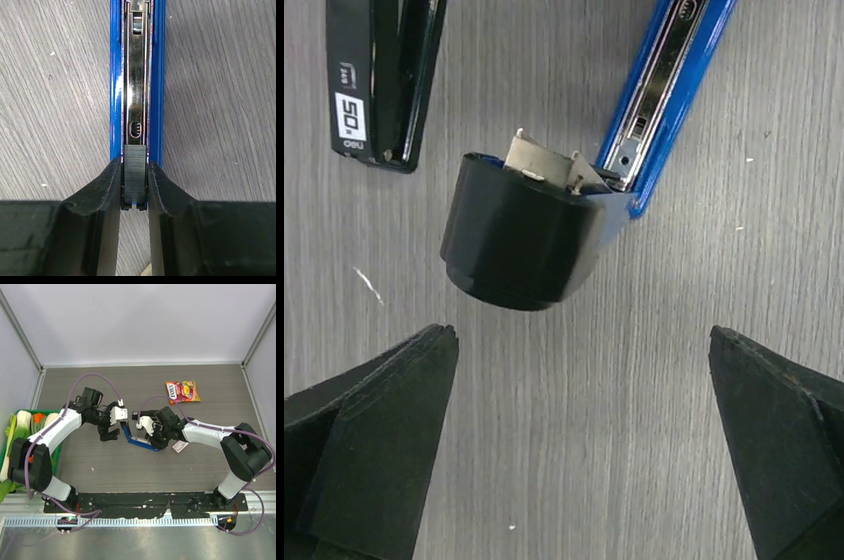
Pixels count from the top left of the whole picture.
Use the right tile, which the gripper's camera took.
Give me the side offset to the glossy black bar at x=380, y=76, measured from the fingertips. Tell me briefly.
Looks like 9.1 cm to the left.
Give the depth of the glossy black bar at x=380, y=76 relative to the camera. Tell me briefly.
It's 20.5 cm away.
